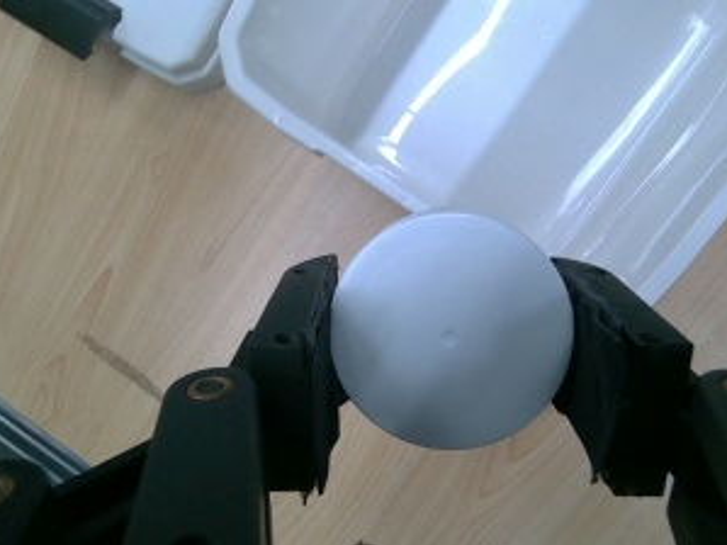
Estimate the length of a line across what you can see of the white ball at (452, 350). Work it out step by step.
True size ≈ 4.2 cm
Endpoints: (452, 212), (452, 446)
Apparent size = 446 − 212 = 234 px
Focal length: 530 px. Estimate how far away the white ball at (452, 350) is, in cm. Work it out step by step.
Depth = focal length × true size / apparent size = 530 × 4.2 / 234 = 9.5 cm
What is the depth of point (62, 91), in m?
0.331
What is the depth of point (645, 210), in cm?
28.9
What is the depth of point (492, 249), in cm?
9.2
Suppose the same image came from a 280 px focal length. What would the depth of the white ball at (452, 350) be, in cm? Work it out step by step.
Depth = focal length × true size / apparent size = 280 × 4.2 / 234 = 5.0 cm
